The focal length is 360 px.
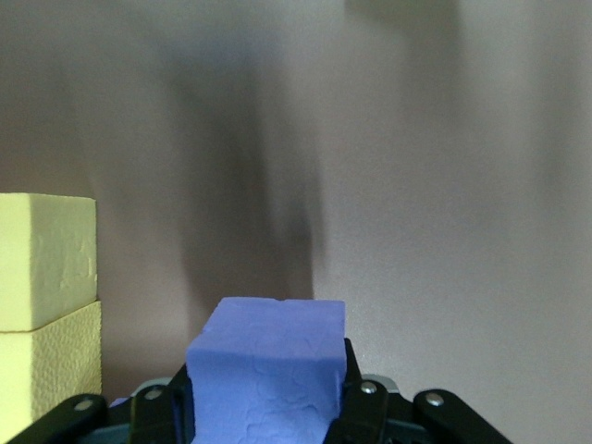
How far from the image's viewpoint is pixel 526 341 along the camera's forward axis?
231mm

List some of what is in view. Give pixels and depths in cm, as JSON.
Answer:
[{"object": "small matte purple cube", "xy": [268, 365], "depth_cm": 11.9}]

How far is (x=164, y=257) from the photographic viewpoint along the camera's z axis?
220mm

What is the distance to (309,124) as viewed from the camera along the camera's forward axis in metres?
0.221

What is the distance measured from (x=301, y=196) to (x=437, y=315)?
116mm

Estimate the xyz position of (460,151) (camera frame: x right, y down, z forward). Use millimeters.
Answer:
(102, -46, 225)

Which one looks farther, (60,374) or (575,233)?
(575,233)

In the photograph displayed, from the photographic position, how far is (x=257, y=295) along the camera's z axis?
0.731ft

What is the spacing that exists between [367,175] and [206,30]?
133 mm

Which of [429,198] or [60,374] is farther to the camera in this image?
[429,198]

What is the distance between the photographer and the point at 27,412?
0.516 feet

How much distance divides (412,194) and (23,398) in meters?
0.226

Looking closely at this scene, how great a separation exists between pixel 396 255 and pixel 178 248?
13.6cm

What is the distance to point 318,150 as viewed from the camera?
0.727ft

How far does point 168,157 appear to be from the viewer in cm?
21.8

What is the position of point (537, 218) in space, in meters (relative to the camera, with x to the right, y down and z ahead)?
(0.154, -0.003, 0.229)

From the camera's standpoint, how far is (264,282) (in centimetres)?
22.3
